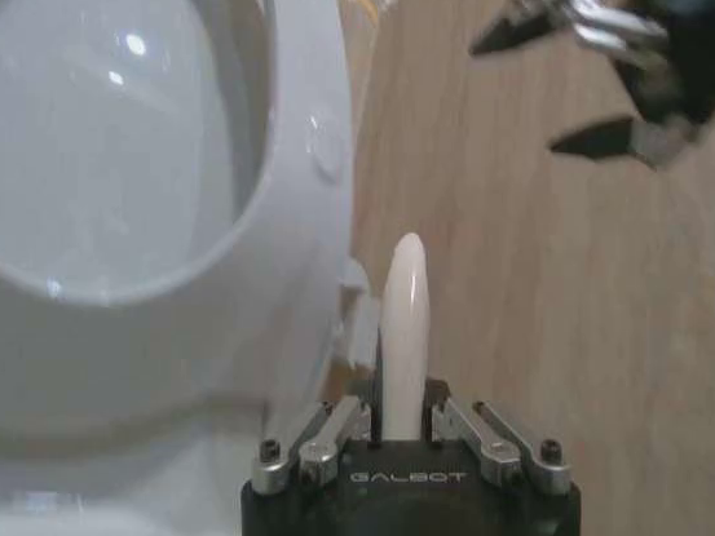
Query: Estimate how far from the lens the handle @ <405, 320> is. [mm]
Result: around 172 mm
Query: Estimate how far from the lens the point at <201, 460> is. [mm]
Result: around 332 mm
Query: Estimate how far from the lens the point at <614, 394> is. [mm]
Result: around 461 mm
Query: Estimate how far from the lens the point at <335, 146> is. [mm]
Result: around 354 mm
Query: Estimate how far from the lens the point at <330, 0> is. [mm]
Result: around 382 mm
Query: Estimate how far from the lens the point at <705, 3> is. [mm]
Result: around 189 mm
